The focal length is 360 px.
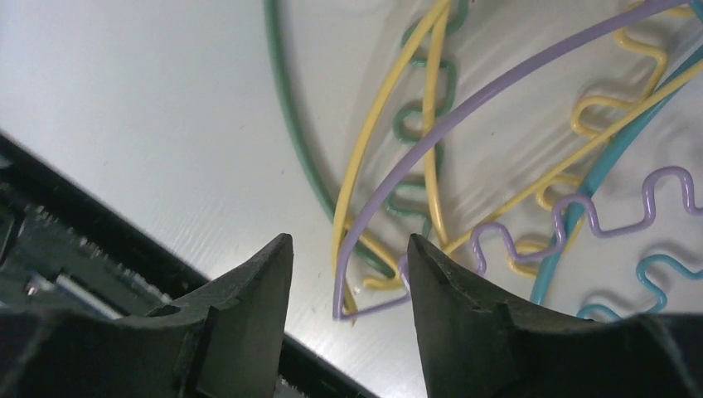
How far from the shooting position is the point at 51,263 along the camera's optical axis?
1.003ft

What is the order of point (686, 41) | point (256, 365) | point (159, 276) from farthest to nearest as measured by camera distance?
point (159, 276), point (686, 41), point (256, 365)

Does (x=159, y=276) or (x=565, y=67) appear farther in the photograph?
(x=159, y=276)

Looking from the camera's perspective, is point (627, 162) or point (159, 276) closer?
point (627, 162)

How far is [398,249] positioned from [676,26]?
0.650 ft

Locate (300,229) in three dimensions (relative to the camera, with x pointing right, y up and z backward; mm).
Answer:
(-39, -22, -260)

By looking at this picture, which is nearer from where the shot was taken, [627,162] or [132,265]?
[627,162]

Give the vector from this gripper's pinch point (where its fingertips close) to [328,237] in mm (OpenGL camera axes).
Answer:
(-17, -11, -108)

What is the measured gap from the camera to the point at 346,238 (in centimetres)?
24.3

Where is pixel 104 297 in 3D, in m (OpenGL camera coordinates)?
(-0.219, -0.086, -0.310)

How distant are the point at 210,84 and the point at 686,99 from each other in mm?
284

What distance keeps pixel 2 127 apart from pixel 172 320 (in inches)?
13.02

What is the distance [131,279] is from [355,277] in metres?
0.193

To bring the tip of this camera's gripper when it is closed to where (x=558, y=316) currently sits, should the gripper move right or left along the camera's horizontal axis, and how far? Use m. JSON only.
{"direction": "right", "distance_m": 0.043}

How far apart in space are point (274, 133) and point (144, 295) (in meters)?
0.188

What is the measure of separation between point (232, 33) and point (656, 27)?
0.241 m

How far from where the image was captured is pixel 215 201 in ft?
0.868

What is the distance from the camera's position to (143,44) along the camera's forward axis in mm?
237

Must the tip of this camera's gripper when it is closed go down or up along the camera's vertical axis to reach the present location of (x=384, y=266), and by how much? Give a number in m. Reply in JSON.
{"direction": "down", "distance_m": 0.031}

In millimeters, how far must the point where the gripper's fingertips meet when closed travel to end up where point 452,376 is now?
74

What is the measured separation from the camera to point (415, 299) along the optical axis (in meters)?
0.130

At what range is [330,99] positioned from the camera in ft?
0.748

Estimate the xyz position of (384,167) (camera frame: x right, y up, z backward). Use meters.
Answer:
(0.020, 0.021, -0.236)

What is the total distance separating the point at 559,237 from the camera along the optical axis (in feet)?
0.736

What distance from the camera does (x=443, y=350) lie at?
0.091 m

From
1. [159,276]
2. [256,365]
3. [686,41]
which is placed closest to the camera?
[256,365]

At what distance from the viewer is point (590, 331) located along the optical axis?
0.135 ft
